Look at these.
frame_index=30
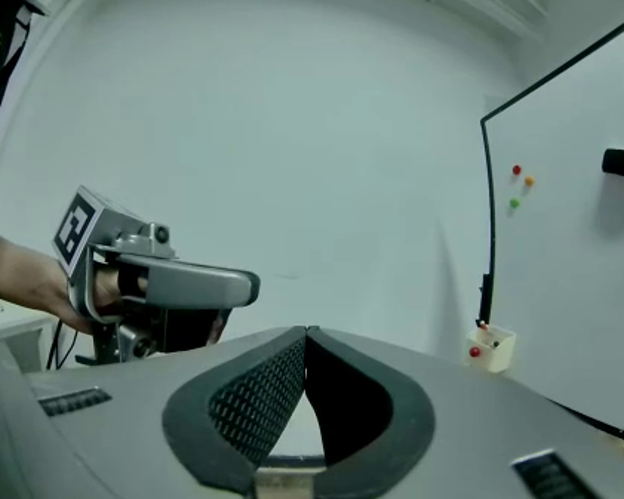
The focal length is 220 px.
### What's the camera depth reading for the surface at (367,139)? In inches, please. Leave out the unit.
40

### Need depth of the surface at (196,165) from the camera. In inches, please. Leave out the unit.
35

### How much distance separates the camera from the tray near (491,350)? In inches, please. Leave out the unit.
20

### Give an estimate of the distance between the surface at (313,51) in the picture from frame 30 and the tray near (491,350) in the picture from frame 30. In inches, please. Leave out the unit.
61

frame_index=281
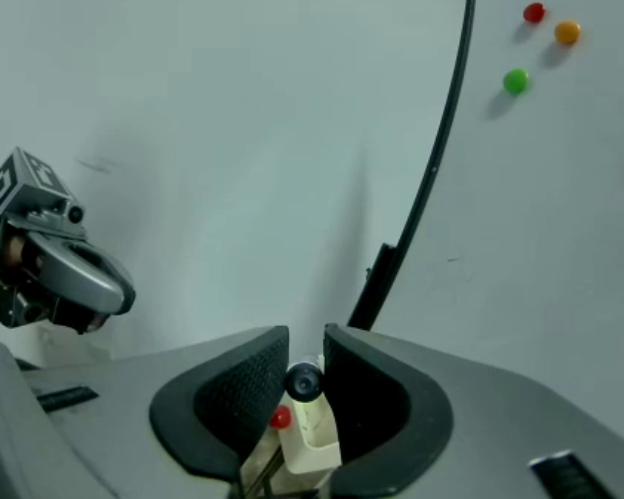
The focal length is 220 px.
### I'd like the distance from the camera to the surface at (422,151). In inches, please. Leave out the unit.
28

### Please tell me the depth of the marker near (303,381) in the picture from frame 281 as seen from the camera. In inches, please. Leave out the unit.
4

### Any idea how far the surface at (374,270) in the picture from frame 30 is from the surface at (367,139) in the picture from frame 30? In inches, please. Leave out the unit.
25

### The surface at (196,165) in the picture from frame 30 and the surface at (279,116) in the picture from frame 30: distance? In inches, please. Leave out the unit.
18

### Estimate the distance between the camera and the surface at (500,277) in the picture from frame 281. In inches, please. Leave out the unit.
6

